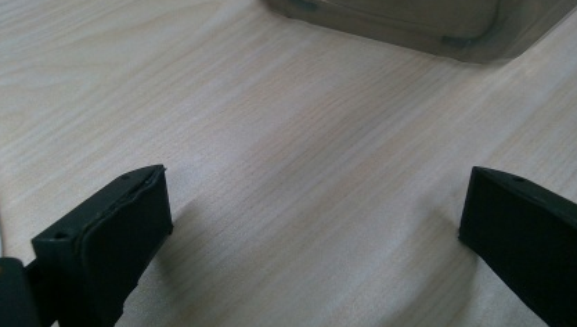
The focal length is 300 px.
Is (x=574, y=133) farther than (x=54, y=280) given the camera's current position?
Yes

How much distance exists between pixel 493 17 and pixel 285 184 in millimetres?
128

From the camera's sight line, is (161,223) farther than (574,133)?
No

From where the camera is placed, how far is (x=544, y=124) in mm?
117

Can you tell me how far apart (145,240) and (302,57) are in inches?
3.78

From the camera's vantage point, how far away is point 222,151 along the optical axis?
111 millimetres

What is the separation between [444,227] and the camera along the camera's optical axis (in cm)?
10.0

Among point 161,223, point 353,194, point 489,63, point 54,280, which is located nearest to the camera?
point 54,280

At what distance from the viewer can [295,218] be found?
0.101 m

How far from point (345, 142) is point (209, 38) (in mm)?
78

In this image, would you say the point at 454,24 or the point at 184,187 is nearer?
the point at 184,187

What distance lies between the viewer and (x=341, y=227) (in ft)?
0.327

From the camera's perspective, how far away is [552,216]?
2.40 inches

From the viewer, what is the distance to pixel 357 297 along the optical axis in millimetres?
91

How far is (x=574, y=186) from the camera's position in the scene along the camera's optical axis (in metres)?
0.106

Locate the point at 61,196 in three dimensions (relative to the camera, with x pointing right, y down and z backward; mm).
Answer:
(-79, 11, -104)

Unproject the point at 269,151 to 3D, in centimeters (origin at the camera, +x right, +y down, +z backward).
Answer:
(-0.7, -0.4, -11.2)

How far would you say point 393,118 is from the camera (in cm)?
11.8

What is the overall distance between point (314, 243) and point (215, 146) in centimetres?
5.0

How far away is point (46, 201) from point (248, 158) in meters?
0.071

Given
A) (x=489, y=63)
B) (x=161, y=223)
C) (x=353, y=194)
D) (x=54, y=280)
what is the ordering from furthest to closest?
(x=489, y=63) → (x=353, y=194) → (x=161, y=223) → (x=54, y=280)

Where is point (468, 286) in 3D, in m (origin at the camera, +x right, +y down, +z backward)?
(0.055, 0.038, -0.092)
